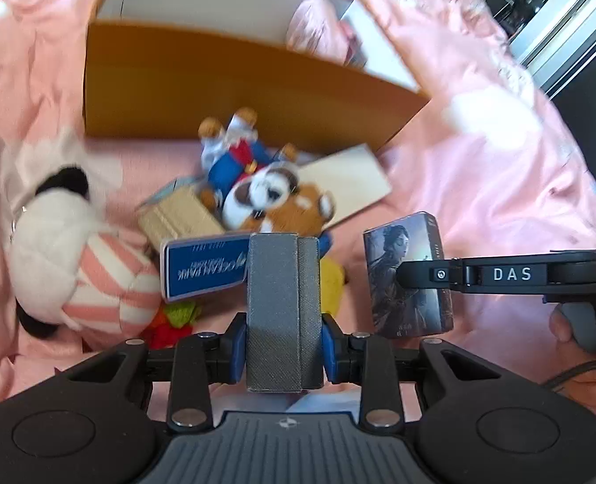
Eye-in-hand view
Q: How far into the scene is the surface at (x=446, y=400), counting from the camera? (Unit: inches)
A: I'd say 2.5 inches.
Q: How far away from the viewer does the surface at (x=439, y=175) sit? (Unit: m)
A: Close to 0.366 meters.
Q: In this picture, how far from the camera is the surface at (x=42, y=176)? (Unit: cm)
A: I'd say 19.3 centimeters.
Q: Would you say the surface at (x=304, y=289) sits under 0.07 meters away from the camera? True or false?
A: False.
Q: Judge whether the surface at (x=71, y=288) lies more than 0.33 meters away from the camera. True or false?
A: False.
